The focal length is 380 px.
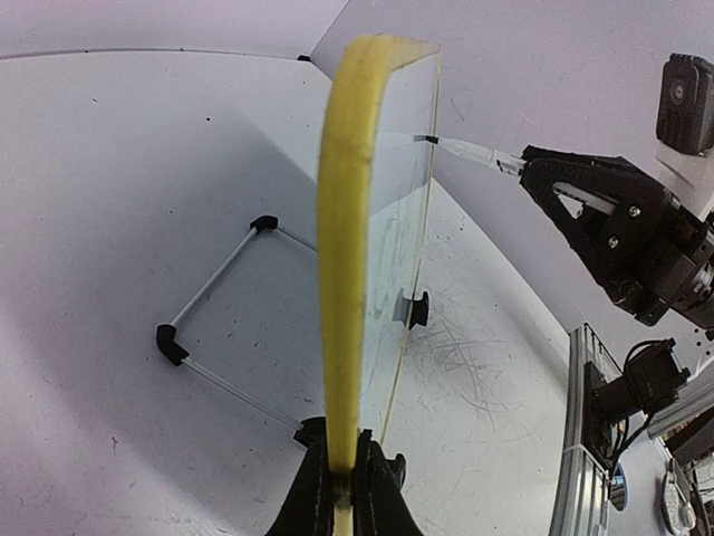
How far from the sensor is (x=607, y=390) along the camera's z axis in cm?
44.0

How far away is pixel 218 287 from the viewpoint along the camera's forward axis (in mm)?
252

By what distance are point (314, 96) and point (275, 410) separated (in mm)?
494

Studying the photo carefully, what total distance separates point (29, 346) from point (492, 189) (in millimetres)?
648

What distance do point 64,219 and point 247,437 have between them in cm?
18.5

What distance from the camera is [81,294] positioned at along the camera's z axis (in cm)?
18.8

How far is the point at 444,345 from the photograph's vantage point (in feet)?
1.181

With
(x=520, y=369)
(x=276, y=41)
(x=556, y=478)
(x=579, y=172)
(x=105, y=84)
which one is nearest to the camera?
(x=579, y=172)

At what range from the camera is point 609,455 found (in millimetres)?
385

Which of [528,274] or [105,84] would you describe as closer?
[105,84]

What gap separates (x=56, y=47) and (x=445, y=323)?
0.555 metres

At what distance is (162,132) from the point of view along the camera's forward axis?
31.4 cm

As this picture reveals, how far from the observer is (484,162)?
0.186m

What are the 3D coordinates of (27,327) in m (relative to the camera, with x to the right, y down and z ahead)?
(-0.175, 0.036, 0.154)

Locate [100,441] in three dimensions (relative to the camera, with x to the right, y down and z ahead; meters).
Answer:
(-0.124, 0.090, 0.148)

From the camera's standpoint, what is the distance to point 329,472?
0.258ft

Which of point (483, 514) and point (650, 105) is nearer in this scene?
point (483, 514)

